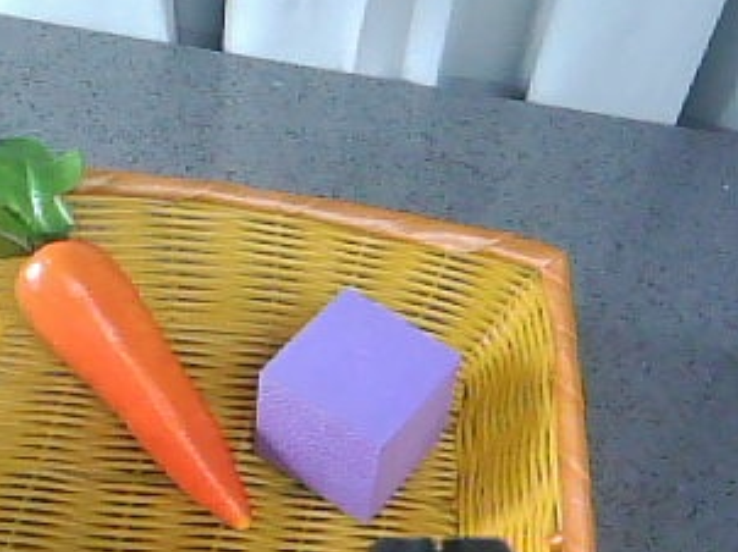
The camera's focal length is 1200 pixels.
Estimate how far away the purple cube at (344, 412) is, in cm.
49.8
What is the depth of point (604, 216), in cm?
67.6
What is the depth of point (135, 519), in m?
0.49
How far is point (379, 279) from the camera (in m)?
0.55
